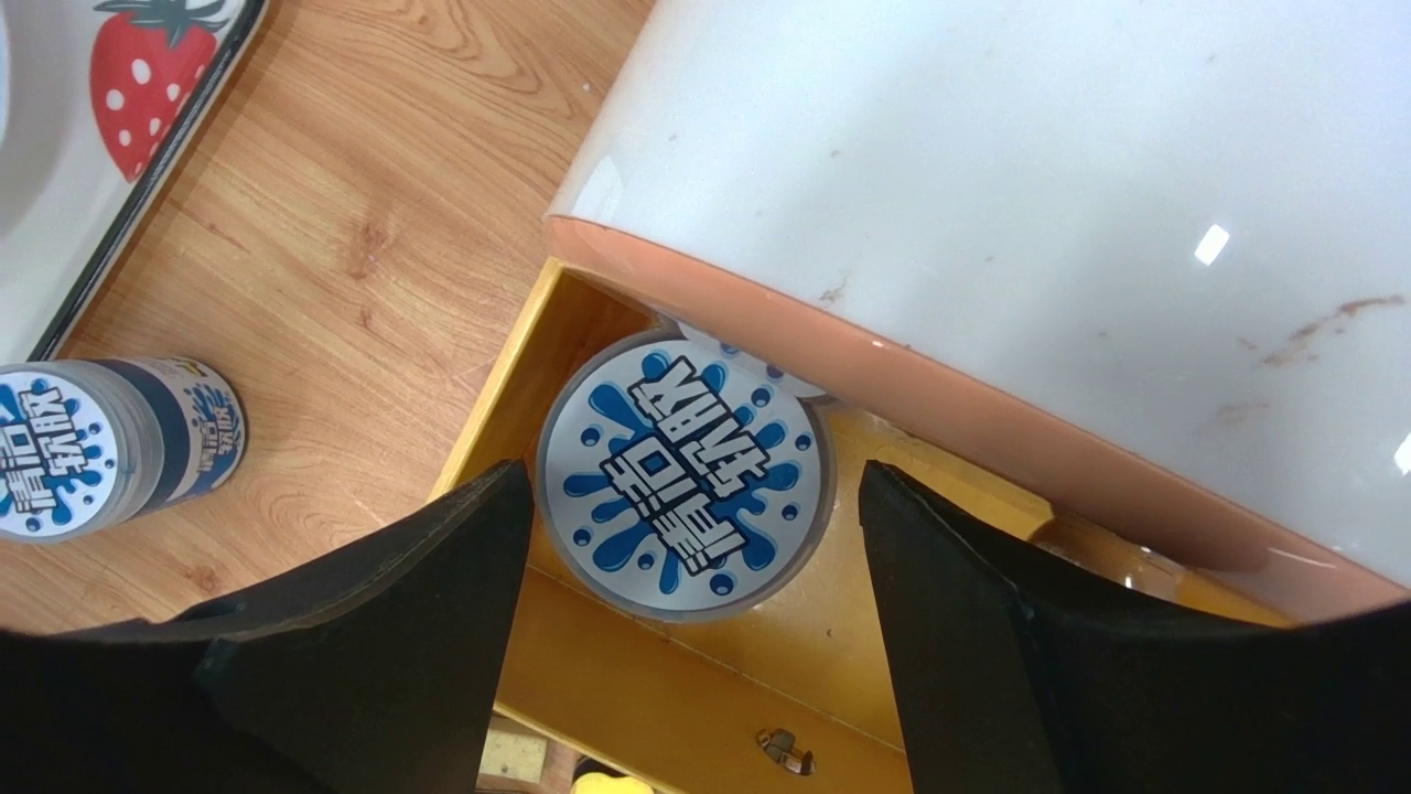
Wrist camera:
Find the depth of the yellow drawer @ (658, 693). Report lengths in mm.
roughly 185 mm
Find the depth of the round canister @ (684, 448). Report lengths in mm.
roughly 146 mm
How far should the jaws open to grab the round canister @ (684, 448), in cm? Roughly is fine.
roughly 6 cm
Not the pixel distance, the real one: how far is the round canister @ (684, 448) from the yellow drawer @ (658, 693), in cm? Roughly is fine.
roughly 8 cm
